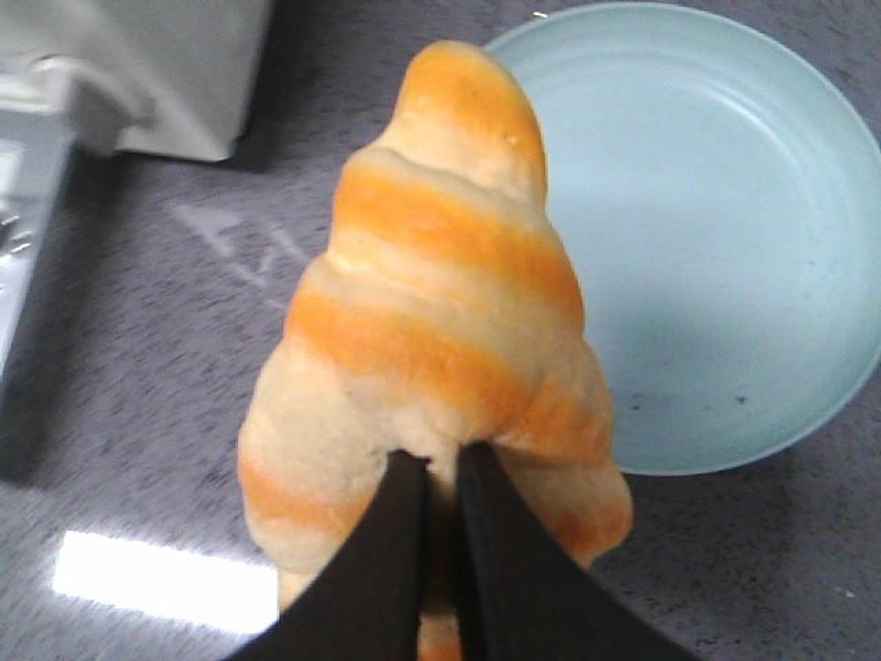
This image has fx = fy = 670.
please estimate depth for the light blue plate 298mm
